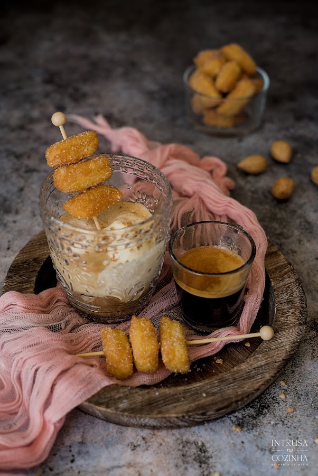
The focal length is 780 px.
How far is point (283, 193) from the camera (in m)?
0.74
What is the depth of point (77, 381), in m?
0.51
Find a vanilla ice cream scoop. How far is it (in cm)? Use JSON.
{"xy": [119, 257], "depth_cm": 53.8}
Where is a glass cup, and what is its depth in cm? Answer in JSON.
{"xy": [111, 253], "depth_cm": 53.6}
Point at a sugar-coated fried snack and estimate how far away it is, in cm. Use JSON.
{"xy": [144, 345], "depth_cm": 53.1}
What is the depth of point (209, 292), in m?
0.55
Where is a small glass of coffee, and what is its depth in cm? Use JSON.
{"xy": [211, 272], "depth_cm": 57.2}
